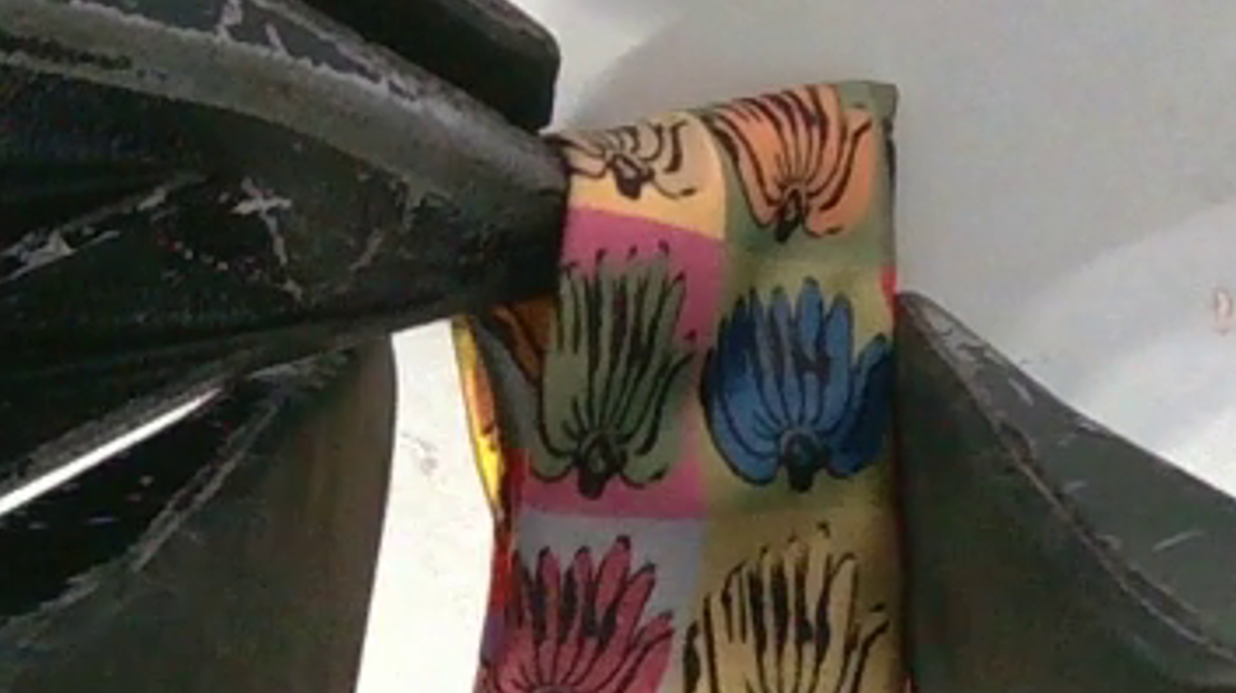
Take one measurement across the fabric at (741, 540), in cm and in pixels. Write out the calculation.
Actual span ≈ 3.3 cm
Edges: (496, 557), (898, 530)
Apparent span = sqrt((898 - 496)^2 + (557 - 530)^2) = 403 px
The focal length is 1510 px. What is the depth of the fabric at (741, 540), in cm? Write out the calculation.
Depth = focal length * actual span / apparent span = 1510 * 3.3 / 403 = 12.4 cm
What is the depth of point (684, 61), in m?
0.148
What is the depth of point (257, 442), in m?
0.105
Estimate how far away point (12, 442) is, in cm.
10.6
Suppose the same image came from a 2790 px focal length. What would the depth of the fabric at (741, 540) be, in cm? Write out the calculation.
Depth = focal length * actual span / apparent span = 2790 * 3.3 / 403 = 22.8 cm
